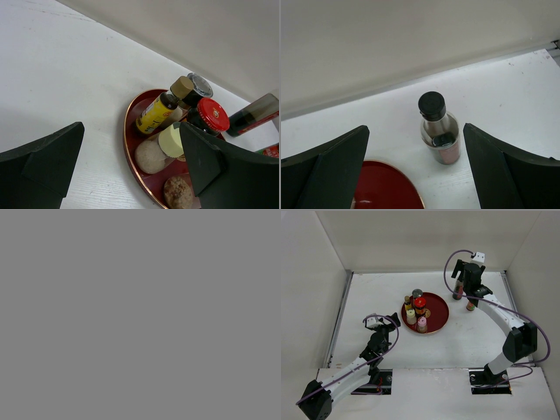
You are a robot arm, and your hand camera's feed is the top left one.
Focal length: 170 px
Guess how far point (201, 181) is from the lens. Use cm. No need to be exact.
10 centimetres
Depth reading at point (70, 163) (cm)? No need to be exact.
12 centimetres
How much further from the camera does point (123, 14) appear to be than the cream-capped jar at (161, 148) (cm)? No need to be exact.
28 centimetres
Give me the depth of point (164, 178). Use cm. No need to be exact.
32 centimetres
